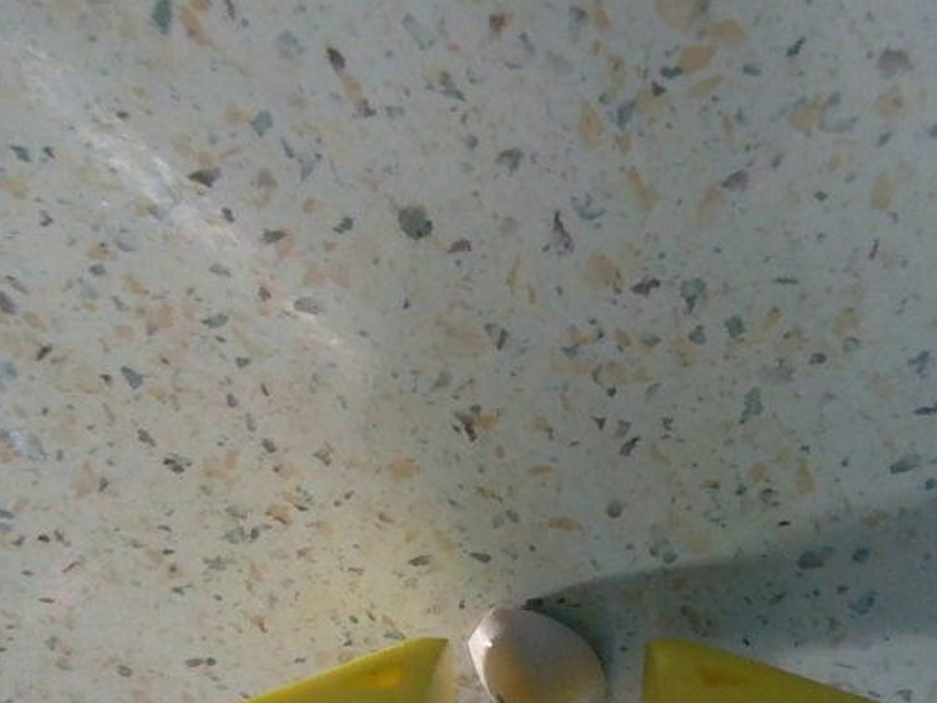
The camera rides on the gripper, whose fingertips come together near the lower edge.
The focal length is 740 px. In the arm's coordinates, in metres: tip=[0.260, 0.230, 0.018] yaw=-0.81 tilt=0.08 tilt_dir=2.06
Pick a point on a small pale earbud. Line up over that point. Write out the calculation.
Small pale earbud: pixel (543, 675)
Where the gripper would land: (546, 672)
Error right in the image: about -0.001 m
Error up in the image: about -0.001 m
Image right, in the arm's axes = (cos(yaw), sin(yaw)) = (cos(-0.81), sin(-0.81)) = (0.689, -0.724)
Image up, in the arm's axes = (-sin(yaw), cos(yaw)) = (0.724, 0.689)
Move = error right * image right + error up * image up = -0.001 * (0.689, -0.724) + (-0.001) * (0.724, 0.689) = (-0.001, 0.000) m
New position = tip + move = (0.260, 0.230) + (-0.001, 0.000) = (0.259, 0.230) m
Distance to move = sqrt((-0.001)^2 + 0.000^2) = 0.001 m
Already lined up (within 0.02 m)? 0.001 < 0.02, so yes
